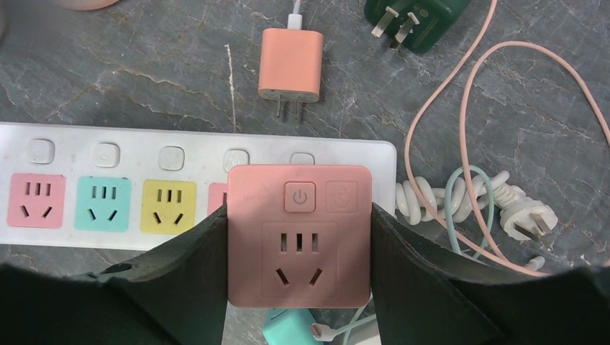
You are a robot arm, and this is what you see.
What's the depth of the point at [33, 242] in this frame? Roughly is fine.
20 cm.
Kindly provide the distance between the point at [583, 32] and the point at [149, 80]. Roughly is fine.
33 cm.
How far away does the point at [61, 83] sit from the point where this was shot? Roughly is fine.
23 cm.
